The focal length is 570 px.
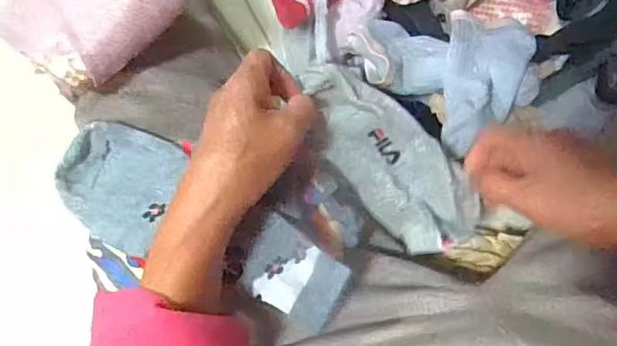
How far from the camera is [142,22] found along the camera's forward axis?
1.300ft

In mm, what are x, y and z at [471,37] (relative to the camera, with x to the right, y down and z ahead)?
(144, -120, 506)

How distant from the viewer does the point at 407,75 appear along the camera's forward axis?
50.3 centimetres

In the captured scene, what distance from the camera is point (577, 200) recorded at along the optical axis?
35.3 centimetres

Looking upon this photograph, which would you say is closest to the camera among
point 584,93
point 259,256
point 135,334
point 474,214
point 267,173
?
point 135,334

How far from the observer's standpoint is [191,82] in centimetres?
44.9

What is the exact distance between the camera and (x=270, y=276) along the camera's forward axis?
38.6 centimetres

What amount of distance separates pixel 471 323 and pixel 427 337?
0.031 m

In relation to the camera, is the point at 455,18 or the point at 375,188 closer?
the point at 375,188

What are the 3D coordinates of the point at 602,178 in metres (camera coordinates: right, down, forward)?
(0.178, 0.003, 0.346)

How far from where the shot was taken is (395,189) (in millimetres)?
427

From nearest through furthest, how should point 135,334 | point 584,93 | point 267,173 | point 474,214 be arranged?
point 135,334 < point 267,173 < point 474,214 < point 584,93

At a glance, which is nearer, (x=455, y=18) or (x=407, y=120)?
(x=407, y=120)

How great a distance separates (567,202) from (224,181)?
211mm

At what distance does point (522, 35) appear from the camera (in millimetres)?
501

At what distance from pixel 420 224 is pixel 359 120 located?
0.292 feet

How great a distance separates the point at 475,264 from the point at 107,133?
320 mm

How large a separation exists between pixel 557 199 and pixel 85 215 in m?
0.315

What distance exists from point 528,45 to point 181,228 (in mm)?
345

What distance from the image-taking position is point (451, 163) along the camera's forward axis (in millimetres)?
428

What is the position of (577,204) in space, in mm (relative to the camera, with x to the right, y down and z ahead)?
(166, 19, 353)

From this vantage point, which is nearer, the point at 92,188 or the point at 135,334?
the point at 135,334

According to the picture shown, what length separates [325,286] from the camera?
0.377m
